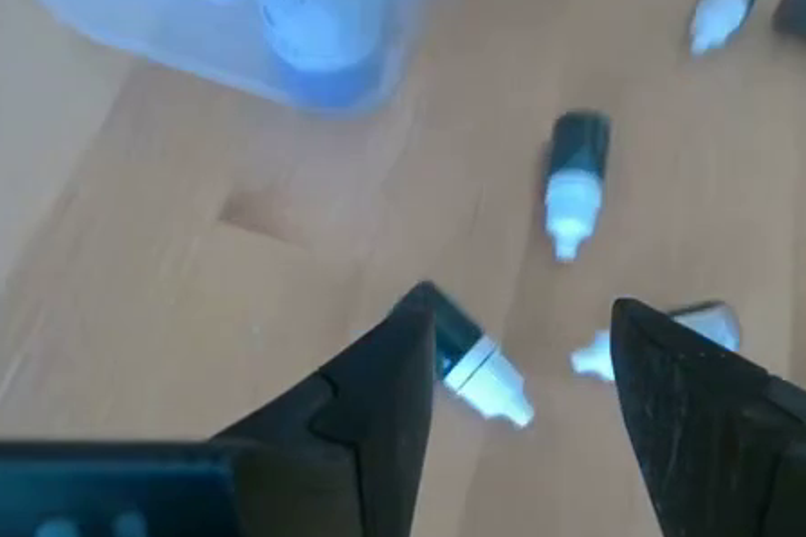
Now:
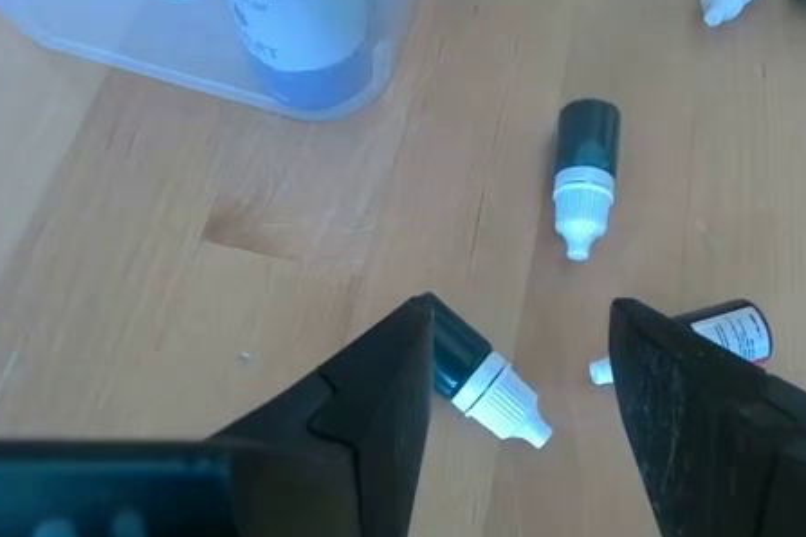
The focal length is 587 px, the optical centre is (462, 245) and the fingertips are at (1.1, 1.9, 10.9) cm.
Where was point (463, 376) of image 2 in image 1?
[455, 357]
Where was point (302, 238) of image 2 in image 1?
[311, 226]
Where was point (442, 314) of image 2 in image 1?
[439, 302]
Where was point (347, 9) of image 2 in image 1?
[367, 16]
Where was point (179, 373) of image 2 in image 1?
[191, 349]
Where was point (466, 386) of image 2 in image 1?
[457, 366]
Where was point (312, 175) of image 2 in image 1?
[324, 167]
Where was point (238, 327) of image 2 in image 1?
[248, 307]
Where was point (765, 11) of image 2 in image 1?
[749, 39]
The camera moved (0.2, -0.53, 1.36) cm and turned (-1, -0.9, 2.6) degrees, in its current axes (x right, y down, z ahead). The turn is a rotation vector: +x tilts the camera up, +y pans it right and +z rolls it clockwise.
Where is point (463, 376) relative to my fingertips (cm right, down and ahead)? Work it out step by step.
Same point in image 1: (455, 357)
Lens distortion: small
With the camera's turn undone = (455, 357) rotated by (1, 0.9, -2.6) degrees = (469, 346)
Disparity in y = 346 - 376 = -30 px
Pixels from centre = 346 - 245 = 101 px
Depth = (focal length * move down - pixels from centre * move ahead) / disparity = (587 * (-0.53) - 101 * 1.36) / (-30) = (-311.11 - 137.36) / (-30) = -448.47 / (-30) = 14.9 cm
Right of the camera = (x - centre x) * depth / focal length = (463 - 462) * 14.9 / 587 = 0.0 cm
Down from the camera = (y - centre y) * depth / focal length = (376 - 245) * 14.9 / 587 = 3.3 cm
Offset = (right, down, depth) - fingertips = (0.0, 3.3, 14.9) - (1.1, 1.9, 10.9) = (-1.1, 1.4, 4.0) cm
Would the fingertips close on that exact spot? no
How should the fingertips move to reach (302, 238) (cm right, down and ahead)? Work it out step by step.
Same point in image 1: (311, 226)
Lens distortion: small
With the camera's turn undone = (311, 226) rotated by (1, 0.9, -2.6) degrees = (320, 222)
Disparity in x = 320 - 302 = 18 px
Pixels from centre = 320 - 462 = -142 px
Depth = (focal length * move right - pixels from centre * move ahead) / disparity = (587 * 0.2 - (-142) * 1.36) / 18 = (117.4 - (-193.12)) / 18 = 310.52 / 18 = 17.3 cm
Right of the camera = (x - centre x) * depth / focal length = (302 - 462) * 17.3 / 587 = -4.7 cm
Down from the camera = (y - centre y) * depth / focal length = (238 - 245) * 17.3 / 587 = -0.2 cm
Offset = (right, down, depth) - fingertips = (-4.7, -0.2, 17.3) - (1.1, 1.9, 10.9) = (-5.8, -2.1, 6.4) cm
Would the fingertips close on that exact spot? no
